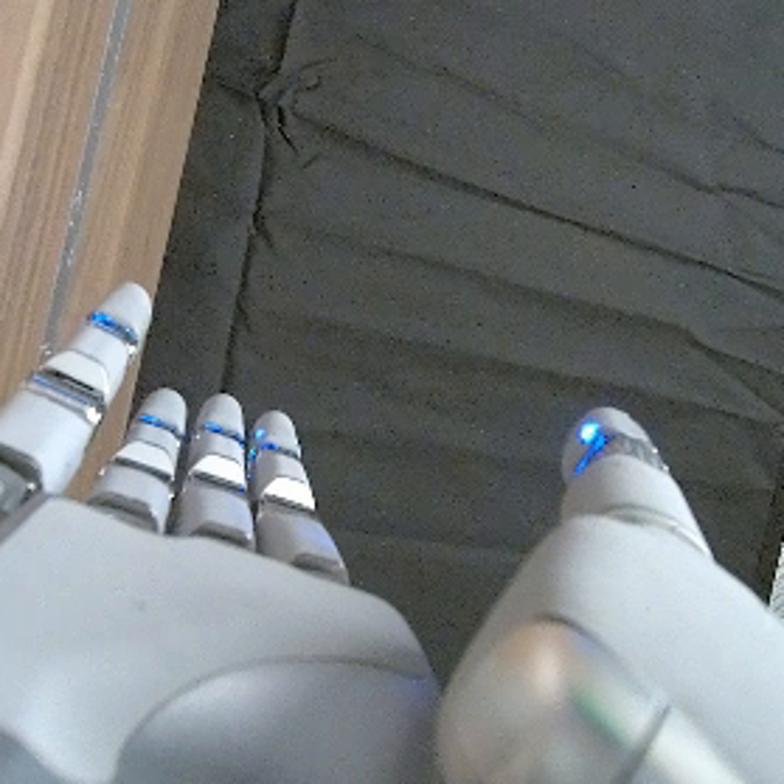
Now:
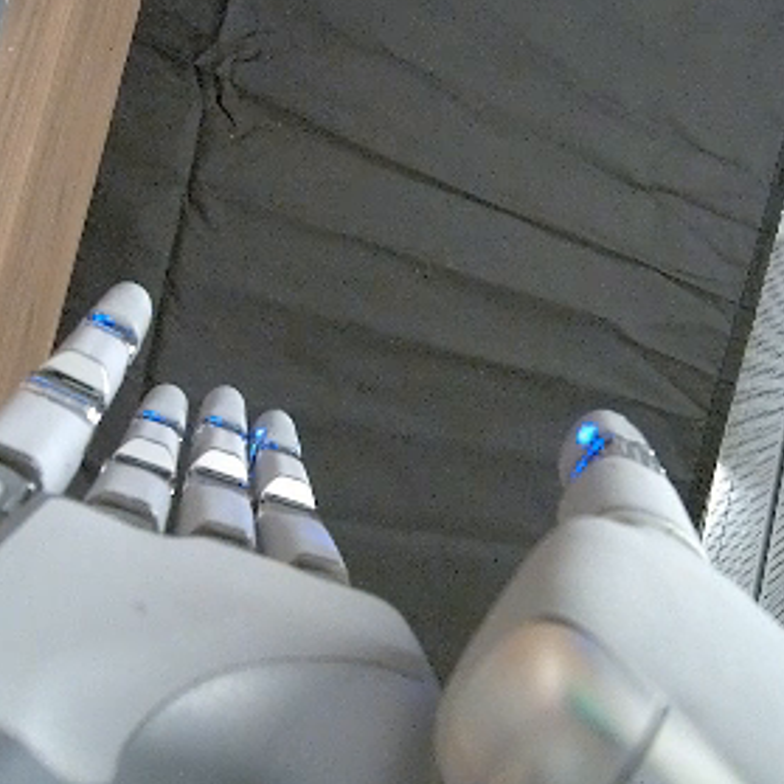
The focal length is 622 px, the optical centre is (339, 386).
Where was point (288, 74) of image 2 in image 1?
[347, 100]
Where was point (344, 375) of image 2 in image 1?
[411, 393]
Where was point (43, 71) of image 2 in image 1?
[139, 121]
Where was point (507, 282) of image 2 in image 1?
[572, 293]
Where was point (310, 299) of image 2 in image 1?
[376, 319]
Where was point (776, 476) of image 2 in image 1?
out of view
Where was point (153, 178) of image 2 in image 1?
[222, 210]
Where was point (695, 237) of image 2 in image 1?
[767, 236]
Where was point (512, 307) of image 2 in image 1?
[579, 318]
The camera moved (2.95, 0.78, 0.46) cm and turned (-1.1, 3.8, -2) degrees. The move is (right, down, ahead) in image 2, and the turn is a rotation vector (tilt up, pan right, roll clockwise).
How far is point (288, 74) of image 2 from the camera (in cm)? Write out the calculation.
Match in image 1: (347, 100)
Lens distortion: small, but non-square pixels can throw off triangulation
Depth by eye ~ 65.7 cm
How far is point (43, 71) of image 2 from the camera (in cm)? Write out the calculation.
Match in image 1: (139, 121)
Lens distortion: small, but non-square pixels can throw off triangulation
Depth by eye ~ 34.4 cm
